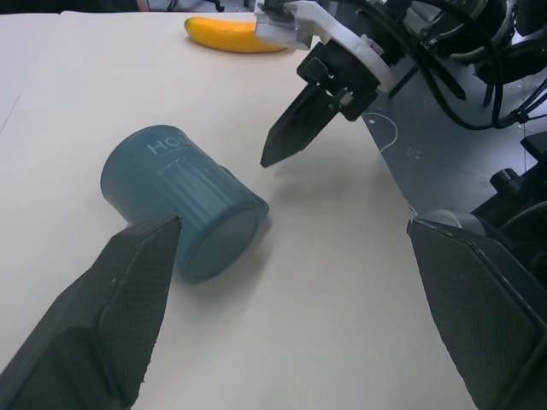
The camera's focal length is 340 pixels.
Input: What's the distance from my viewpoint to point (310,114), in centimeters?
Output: 27
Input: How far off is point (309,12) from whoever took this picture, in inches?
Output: 9
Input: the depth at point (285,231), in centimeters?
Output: 29
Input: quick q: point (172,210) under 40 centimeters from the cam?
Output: Yep.
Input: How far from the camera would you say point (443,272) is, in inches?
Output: 3
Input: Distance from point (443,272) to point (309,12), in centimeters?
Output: 21
